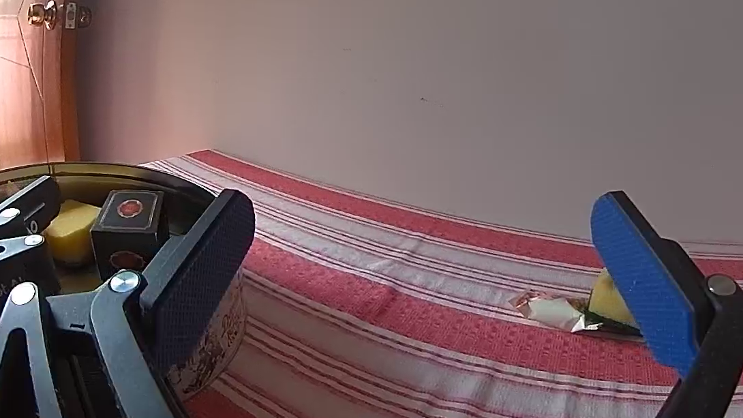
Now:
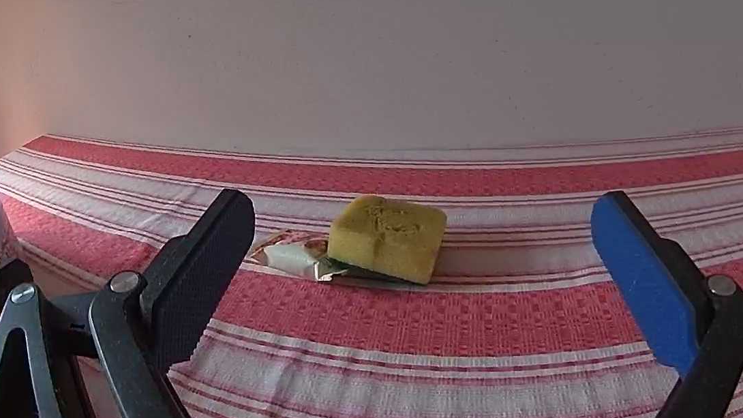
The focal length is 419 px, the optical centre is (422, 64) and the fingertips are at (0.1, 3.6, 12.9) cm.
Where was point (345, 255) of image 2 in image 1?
[606, 310]
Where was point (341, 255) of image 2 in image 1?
[603, 310]
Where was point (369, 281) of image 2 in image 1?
[615, 334]
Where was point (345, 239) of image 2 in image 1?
[609, 296]
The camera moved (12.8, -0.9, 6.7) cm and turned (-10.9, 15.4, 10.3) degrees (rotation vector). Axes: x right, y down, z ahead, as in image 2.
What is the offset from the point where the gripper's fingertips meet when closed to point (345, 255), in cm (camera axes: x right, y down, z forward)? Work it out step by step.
Match in image 1: (606, 310)
Lens distortion: too large to triangulate
Depth ≈ 22.9 cm
Right of the camera ≈ -4.6 cm
Down from the camera ≈ 11.4 cm
Offset = (right, down, depth) - fingertips = (-4.6, 11.4, 22.9) - (0.1, 3.6, 12.9) = (-4.7, 7.8, 10.0) cm
Between the fingers? no
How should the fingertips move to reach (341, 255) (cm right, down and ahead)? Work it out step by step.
Match in image 1: (603, 310)
Lens distortion: too large to triangulate
Depth ≈ 22.9 cm
Right of the camera ≈ -4.8 cm
Down from the camera ≈ 11.4 cm
Offset = (right, down, depth) - fingertips = (-4.8, 11.4, 22.9) - (0.1, 3.6, 12.9) = (-4.9, 7.8, 10.0) cm
Between the fingers? no
